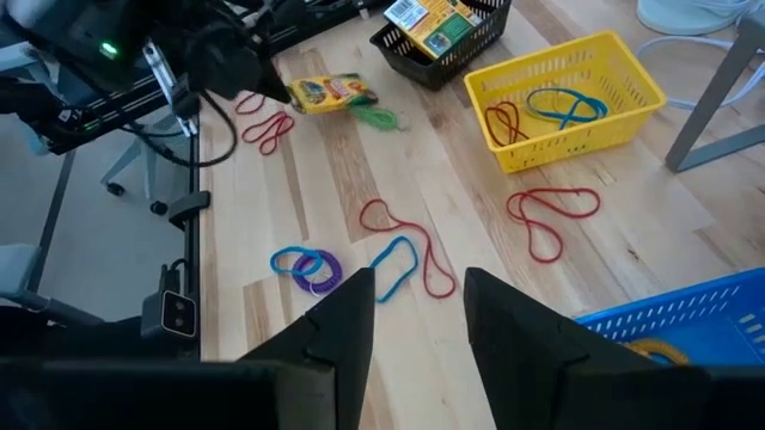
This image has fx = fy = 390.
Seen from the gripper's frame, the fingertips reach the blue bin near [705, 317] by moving 23 cm right, 11 cm down and 15 cm forward.
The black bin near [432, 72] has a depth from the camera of 46 cm.
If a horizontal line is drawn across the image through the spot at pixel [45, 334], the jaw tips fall above it.
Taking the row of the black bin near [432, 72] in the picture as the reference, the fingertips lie below it.
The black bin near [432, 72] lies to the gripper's right.
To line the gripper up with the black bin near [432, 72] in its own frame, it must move 6 cm up.
